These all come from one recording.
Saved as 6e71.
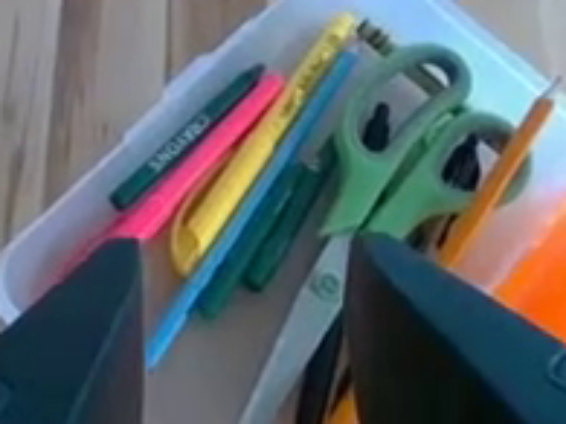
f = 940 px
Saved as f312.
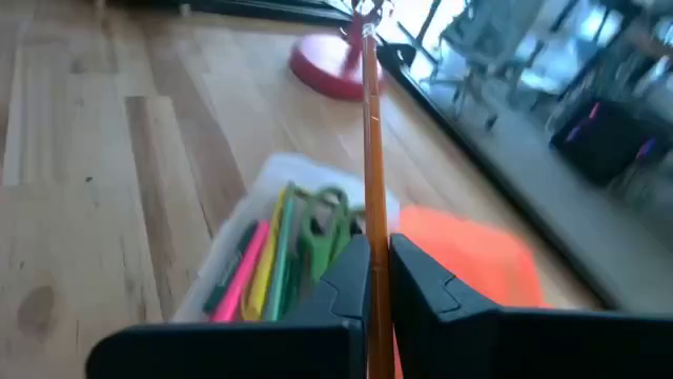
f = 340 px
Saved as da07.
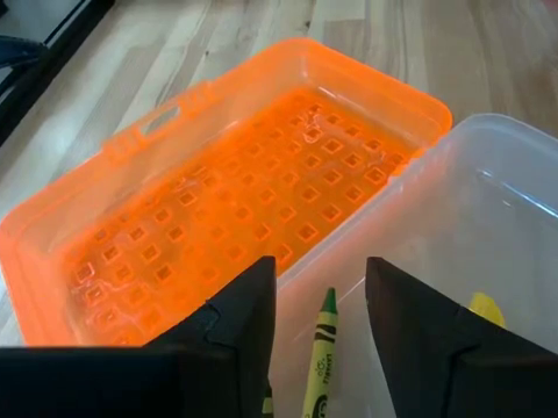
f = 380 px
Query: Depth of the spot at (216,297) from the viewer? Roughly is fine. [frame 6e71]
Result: In camera coordinates, the spot at (216,297) has a depth of 13in.
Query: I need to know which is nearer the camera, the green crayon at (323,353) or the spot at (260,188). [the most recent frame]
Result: Of the green crayon at (323,353) and the spot at (260,188), the shallower in depth is the green crayon at (323,353).
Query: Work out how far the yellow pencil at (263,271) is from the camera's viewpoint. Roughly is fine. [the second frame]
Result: From the lens, the yellow pencil at (263,271) is about 10in away.
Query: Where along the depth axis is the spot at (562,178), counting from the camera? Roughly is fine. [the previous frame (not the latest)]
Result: The spot at (562,178) has a depth from the camera of 96in.
